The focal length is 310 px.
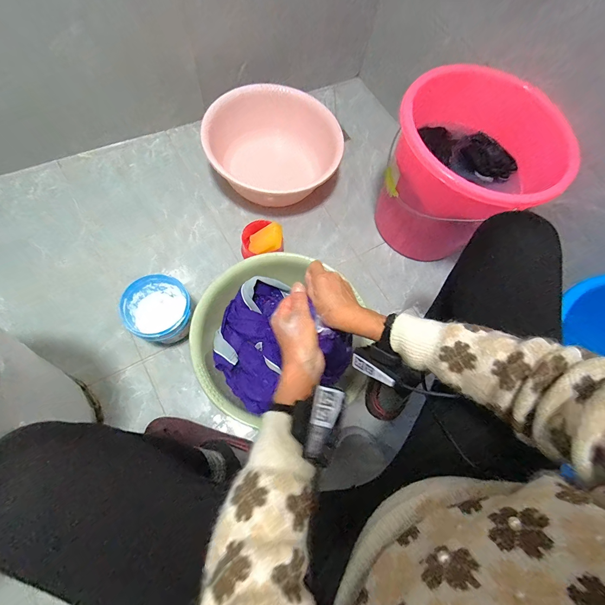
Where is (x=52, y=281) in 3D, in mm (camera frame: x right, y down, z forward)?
(-587, -50, 722)

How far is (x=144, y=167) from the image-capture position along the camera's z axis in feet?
2.834

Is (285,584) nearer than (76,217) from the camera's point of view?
Yes

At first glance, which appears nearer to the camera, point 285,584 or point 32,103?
point 285,584

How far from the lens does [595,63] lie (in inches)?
25.71

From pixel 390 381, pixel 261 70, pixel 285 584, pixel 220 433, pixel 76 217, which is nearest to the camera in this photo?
pixel 285 584

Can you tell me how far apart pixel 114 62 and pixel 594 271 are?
1.273 m

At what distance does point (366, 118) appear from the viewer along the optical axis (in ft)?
3.346

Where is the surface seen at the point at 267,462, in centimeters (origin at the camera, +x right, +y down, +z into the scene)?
(-3.2, 14.5, 27.9)

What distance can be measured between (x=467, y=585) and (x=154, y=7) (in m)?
1.043

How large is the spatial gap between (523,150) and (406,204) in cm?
29.6

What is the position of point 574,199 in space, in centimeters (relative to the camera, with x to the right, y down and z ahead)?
(60.0, -22.6, 67.8)

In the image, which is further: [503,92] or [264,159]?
[264,159]

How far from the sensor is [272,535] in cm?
24.5

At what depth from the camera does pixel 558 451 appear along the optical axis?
0.870ft

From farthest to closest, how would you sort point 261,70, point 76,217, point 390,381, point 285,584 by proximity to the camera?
point 261,70, point 76,217, point 390,381, point 285,584

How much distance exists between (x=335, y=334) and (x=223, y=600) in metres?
0.293

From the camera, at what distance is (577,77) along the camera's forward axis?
0.692 meters

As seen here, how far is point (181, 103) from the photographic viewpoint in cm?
84.3

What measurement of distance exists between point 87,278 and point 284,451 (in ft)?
2.309

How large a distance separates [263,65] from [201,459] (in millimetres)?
1011

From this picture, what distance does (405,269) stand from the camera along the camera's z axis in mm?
851

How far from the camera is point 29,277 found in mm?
714
